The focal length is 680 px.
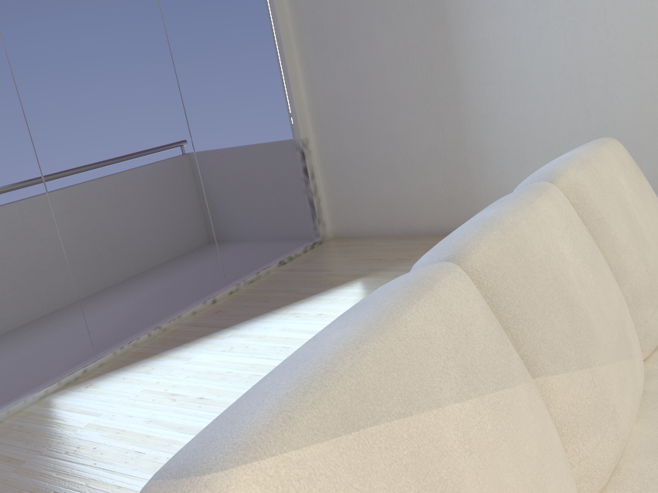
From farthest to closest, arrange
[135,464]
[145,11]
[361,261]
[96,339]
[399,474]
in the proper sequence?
[361,261]
[145,11]
[96,339]
[135,464]
[399,474]

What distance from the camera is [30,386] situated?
315 cm

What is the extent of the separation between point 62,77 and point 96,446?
1.77 meters

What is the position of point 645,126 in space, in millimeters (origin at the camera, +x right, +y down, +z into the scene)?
(1733, -660, 3715)

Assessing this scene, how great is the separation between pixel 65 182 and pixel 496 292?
2686 mm

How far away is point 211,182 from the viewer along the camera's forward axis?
4.13m

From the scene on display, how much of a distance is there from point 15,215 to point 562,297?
2611mm

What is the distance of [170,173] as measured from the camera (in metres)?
3.86

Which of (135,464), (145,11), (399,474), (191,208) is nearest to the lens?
(399,474)

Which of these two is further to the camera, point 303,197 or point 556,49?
point 303,197

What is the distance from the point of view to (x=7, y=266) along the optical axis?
10.1 feet

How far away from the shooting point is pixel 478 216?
1404 mm

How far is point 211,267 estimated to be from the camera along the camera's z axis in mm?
4114

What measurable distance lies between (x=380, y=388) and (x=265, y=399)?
0.46ft

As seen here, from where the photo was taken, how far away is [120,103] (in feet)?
11.8

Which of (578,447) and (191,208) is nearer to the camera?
(578,447)

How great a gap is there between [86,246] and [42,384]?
2.24ft

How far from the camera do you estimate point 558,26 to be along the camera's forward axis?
3.80 metres

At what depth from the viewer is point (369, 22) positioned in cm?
441

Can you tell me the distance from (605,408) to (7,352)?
2.65 m

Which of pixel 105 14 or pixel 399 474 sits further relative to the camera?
pixel 105 14

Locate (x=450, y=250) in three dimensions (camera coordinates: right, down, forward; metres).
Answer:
(0.21, 0.01, 1.19)

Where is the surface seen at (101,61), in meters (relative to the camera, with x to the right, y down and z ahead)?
(-1.15, -0.94, 3.49)
